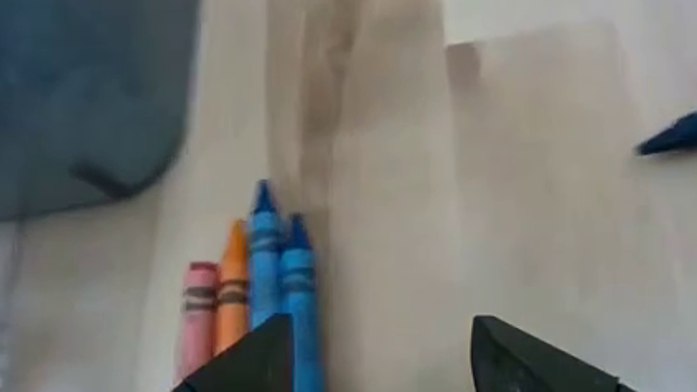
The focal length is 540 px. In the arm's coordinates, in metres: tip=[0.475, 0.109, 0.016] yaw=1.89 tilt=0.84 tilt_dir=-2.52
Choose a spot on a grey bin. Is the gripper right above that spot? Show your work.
Grey bin: pixel (20, 93)
Spot straight below the gripper: (402, 356)
Offset right in the image ≈ -0.073 m
Offset up in the image ≈ 0.053 m
Image right, in the arm's axes = (cos(yaw), sin(yaw)) = (cos(1.89), sin(1.89)) = (-0.314, 0.949)
Image up, in the arm's axes = (-sin(yaw), cos(yaw)) = (-0.949, -0.314)
Move = offset right · image right + offset up · image up = -0.073 · (-0.314, 0.949) + 0.053 · (-0.949, -0.314) = (-0.027, -0.086) m
New position = tip + move = (0.475, 0.109) + (-0.027, -0.086) = (0.448, 0.023) m
Length of the move = √((-0.027)² + (-0.086)²) = 0.090 m
Lined up (within 0.02 m)? 0.090 ≥ 0.02, so no
